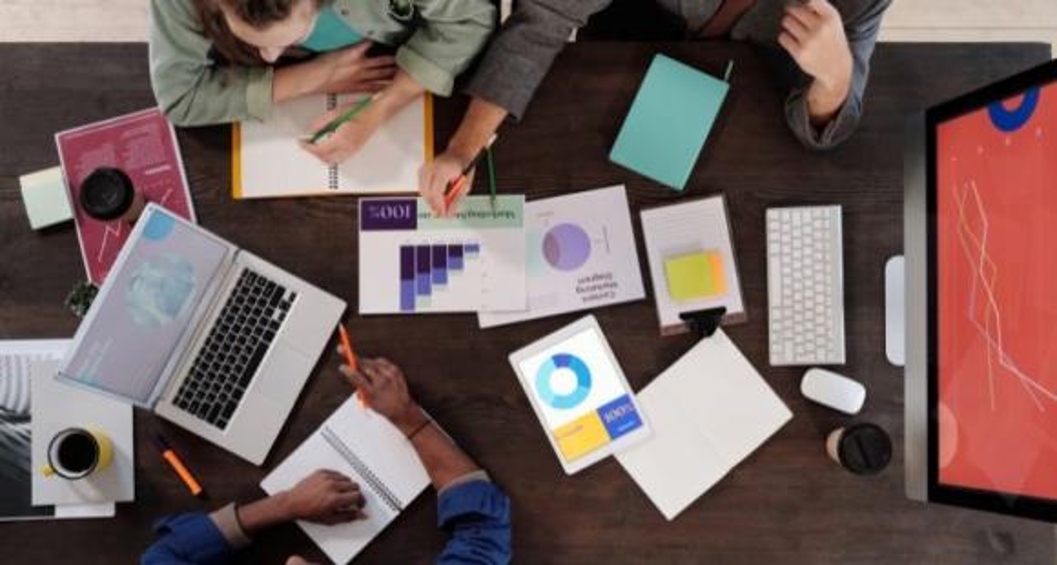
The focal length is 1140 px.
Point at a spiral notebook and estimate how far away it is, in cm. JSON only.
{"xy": [312, 177], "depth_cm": 199.7}
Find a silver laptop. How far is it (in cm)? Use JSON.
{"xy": [201, 336], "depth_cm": 198.6}
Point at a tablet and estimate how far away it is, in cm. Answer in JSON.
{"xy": [580, 394], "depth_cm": 197.9}
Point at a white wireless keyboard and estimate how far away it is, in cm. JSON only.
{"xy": [806, 285], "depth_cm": 198.3}
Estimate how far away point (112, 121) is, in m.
2.010
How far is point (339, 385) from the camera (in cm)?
199.1
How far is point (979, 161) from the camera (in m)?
1.711
